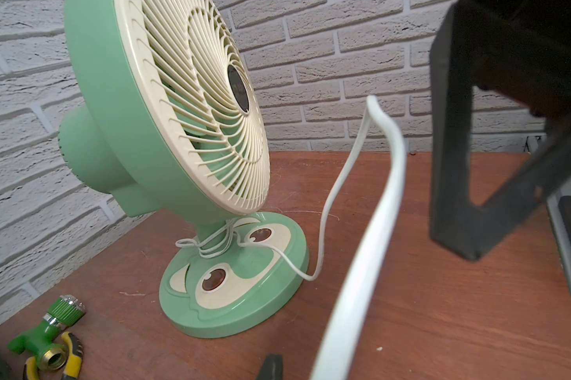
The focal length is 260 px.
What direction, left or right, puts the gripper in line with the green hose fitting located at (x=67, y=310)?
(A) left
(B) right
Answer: A
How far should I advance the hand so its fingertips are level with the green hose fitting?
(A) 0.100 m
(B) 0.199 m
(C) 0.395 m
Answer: B
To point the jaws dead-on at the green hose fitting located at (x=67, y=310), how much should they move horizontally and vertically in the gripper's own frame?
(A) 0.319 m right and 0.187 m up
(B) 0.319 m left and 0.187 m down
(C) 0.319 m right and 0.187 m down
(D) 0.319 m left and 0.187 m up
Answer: B
